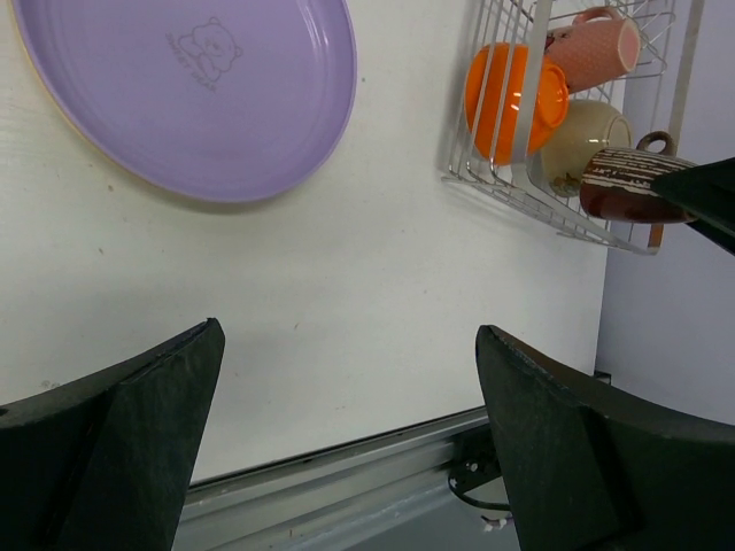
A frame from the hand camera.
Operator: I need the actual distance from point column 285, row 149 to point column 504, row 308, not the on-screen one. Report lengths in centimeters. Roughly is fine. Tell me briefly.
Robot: Roughly 34 centimeters in a straight line.
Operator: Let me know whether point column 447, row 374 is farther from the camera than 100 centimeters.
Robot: no
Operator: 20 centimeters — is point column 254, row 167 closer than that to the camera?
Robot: no
